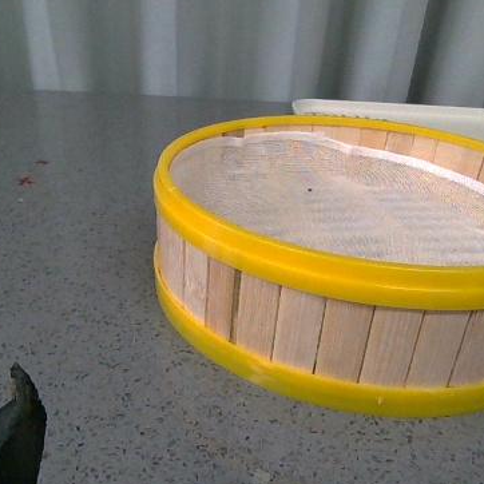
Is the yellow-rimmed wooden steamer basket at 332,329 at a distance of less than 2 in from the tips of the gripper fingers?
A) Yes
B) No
B)

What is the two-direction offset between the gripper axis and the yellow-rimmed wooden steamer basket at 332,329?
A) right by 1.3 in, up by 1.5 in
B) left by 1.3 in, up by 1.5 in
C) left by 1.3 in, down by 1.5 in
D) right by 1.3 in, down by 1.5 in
D)

